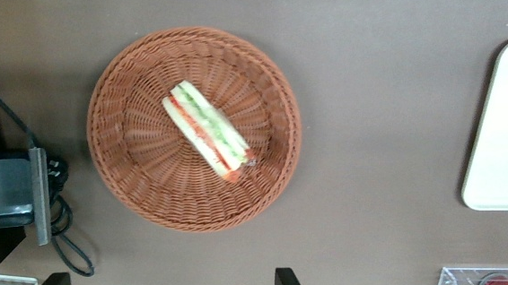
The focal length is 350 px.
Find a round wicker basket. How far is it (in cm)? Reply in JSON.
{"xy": [118, 161], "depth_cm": 52.0}
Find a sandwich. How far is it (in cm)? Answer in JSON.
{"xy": [206, 130], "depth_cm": 43.8}
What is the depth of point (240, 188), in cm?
54.1
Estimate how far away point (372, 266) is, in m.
0.61
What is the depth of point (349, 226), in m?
0.58
